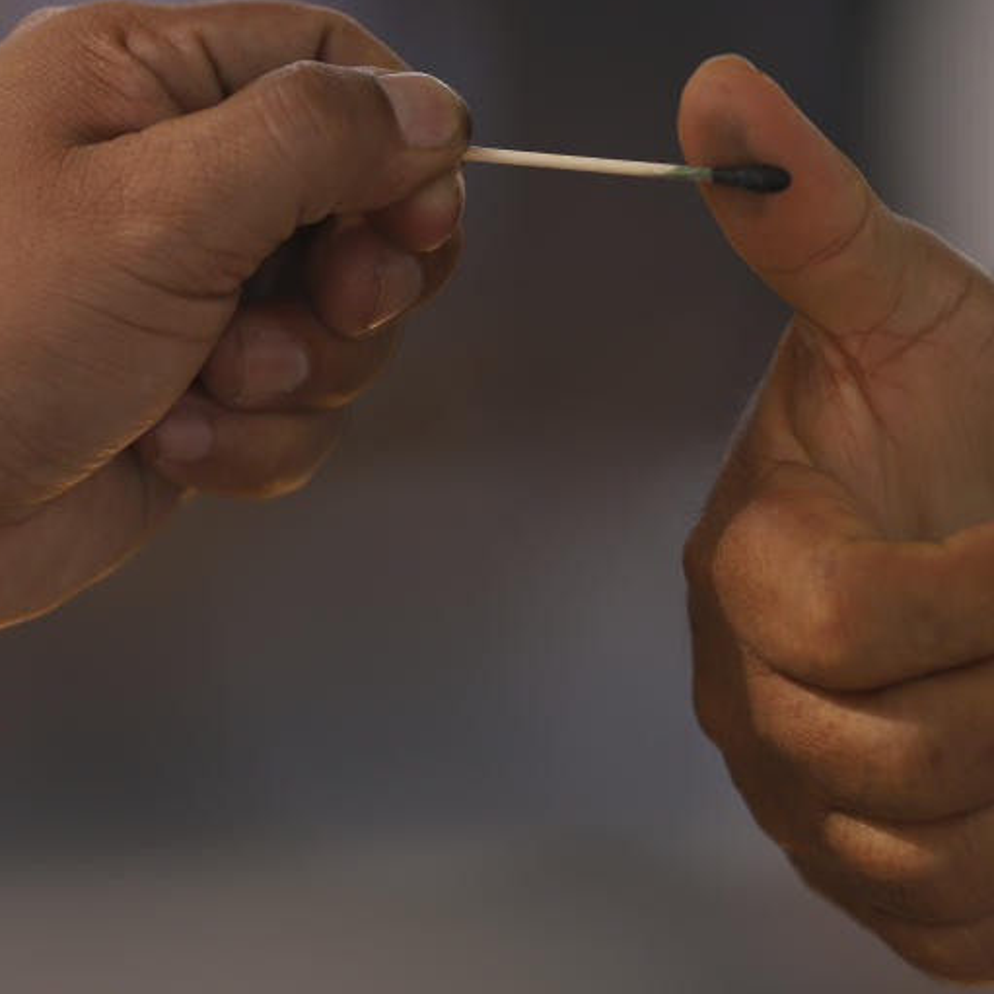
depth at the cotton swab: 0.294 m
